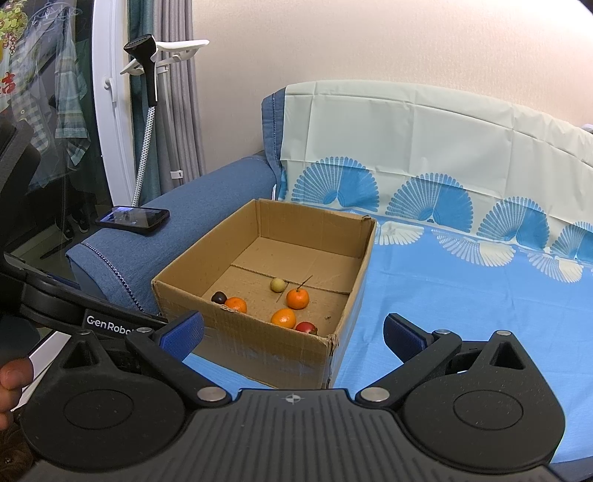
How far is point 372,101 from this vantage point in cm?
69.8

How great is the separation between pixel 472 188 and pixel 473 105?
0.814 ft

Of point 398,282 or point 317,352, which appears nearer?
point 317,352

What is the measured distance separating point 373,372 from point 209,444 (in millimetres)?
399

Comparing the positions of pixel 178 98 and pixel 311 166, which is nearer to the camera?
pixel 311 166

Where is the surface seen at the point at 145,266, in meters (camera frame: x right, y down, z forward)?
(-0.247, 0.029, 0.413)

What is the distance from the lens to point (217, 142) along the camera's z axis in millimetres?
1134

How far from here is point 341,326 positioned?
12.05 inches

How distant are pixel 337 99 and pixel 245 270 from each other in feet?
1.838

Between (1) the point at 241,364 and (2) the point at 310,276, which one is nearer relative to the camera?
(1) the point at 241,364

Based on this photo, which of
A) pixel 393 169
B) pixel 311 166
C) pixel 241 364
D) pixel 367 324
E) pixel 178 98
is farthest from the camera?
pixel 178 98

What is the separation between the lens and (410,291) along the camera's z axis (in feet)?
1.778

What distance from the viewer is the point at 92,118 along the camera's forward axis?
0.967 meters

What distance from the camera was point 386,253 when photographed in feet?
2.171

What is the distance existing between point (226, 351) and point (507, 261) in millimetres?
724

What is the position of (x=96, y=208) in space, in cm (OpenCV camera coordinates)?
(-120.0, -24.0, 136.3)

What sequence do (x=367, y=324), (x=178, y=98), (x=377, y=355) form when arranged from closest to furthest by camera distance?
(x=377, y=355) < (x=367, y=324) < (x=178, y=98)

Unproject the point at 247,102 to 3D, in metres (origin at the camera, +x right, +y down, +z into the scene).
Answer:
(-0.188, -0.585, 0.992)

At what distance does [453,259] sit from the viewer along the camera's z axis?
2.039 feet

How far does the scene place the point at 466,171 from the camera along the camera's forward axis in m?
0.661

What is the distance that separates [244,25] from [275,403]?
1207 millimetres

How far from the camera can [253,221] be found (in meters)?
0.643

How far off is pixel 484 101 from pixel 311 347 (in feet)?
2.618
